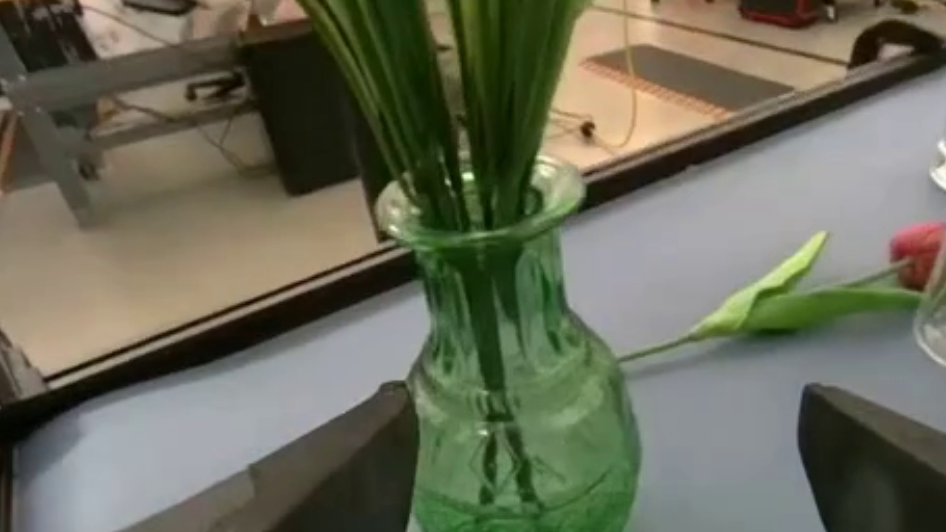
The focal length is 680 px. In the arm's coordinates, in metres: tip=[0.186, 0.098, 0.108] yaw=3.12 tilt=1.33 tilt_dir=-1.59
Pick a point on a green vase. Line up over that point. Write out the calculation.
Green vase: pixel (510, 433)
Spot straight below the gripper: below the picture
Gap right in the picture: about -0.023 m
Gap up in the picture: about 0.043 m
Picture right, in the arm's axes = (cos(yaw), sin(yaw)) = (cos(3.12), sin(3.12)) = (-1.000, 0.022)
Picture up, in the arm's axes = (-sin(yaw), cos(yaw)) = (-0.022, -1.000)
Move = gap right * picture right + gap up * picture up = -0.023 * (-1.000, 0.022) + 0.043 * (-0.022, -1.000) = (0.022, -0.044) m
New position = tip + move = (0.186, 0.098) + (0.022, -0.044) = (0.208, 0.054) m
Distance to move = sqrt(0.022^2 + (-0.044)^2) = 0.049 m
Lined up before the move (within 0.02 m)? 0.049 >= 0.02, so no
